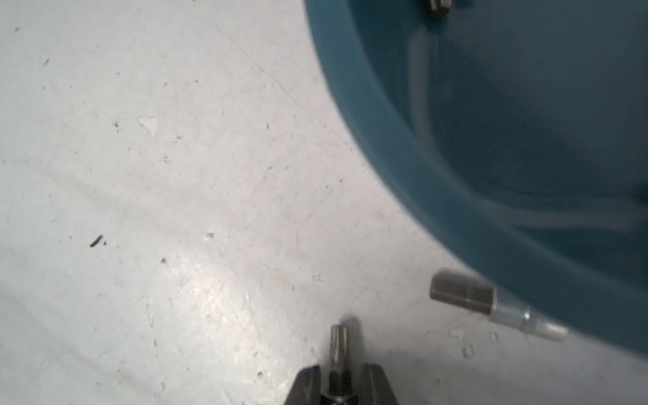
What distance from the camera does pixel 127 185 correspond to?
127 millimetres

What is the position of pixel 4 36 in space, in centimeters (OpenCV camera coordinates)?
(-13.8, -6.8, 15.2)

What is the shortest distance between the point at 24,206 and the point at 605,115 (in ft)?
0.665

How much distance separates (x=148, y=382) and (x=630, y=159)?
159 mm

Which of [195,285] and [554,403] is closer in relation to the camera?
[554,403]

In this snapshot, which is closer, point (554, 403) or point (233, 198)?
point (554, 403)

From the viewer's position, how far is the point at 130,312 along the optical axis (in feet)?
0.396

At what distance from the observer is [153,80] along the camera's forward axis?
0.130 m

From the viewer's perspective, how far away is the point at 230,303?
11.2 centimetres

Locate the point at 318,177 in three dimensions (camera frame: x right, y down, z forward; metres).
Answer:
(-0.001, -0.008, 0.110)

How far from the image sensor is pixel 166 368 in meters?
0.115

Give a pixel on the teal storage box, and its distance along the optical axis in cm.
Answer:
[547,103], 9.2 cm

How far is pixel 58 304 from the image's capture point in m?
0.128

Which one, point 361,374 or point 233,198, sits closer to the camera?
point 361,374

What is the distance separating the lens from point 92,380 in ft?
0.398

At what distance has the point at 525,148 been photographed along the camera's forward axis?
0.093 meters

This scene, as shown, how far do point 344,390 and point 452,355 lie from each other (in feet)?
0.105

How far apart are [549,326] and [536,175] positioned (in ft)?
0.126
